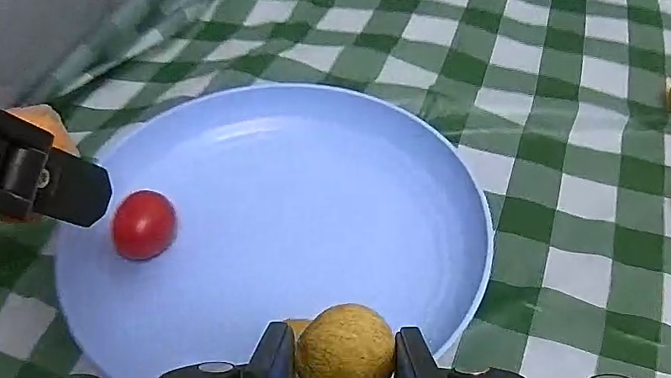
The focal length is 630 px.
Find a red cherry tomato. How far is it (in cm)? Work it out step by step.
Position in the image: (143, 225)
Edges: (144, 190), (144, 261)
Size in pixels = 261 - 190 = 71 px
Real size ≈ 3.3 cm
Depth = focal length × real size / size in pixels = 630 × 3.3 / 71 = 29.3 cm
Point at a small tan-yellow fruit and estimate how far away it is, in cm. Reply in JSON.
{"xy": [345, 354], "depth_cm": 13.2}
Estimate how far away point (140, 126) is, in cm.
31.9
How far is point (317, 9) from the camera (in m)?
0.440
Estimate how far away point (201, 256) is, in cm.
28.8
